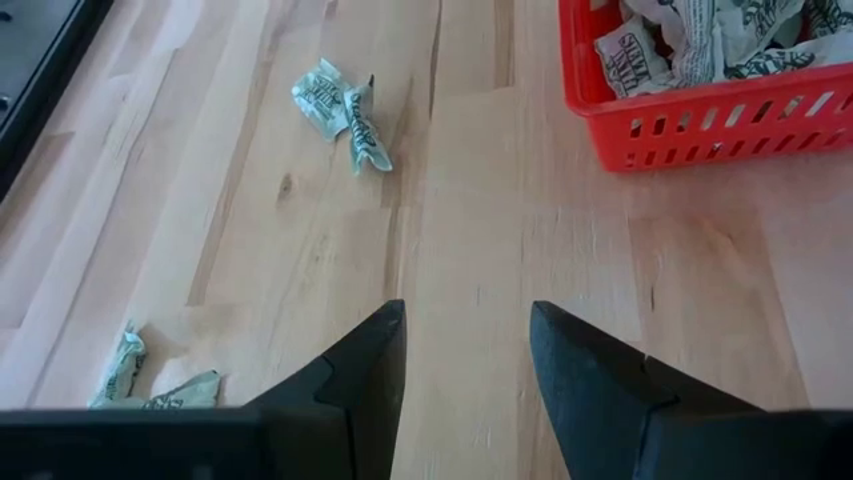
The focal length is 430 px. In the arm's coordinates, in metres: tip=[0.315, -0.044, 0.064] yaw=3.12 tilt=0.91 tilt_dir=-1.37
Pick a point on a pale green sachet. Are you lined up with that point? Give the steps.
Pale green sachet: at (317, 91)
Going straight down, the gripper lands at: (503, 376)
Error right in the image: about -0.092 m
Error up in the image: about 0.165 m
Image right, in the arm's axes = (cos(yaw), sin(yaw)) = (cos(3.12), sin(3.12)) = (-1.000, 0.022)
Image up, in the arm's axes = (-sin(yaw), cos(yaw)) = (-0.022, -1.000)
Move = error right * image right + error up * image up = -0.092 * (-1.000, 0.022) + 0.165 * (-0.022, -1.000) = (0.088, -0.167) m
Goal = tip + move = (0.315, -0.044) + (0.088, -0.167) = (0.403, -0.211) m
Length of the move = sqrt(0.088^2 + (-0.167)^2) = 0.189 m
Lined up (within 0.02 m)? 0.189 >= 0.02, so no
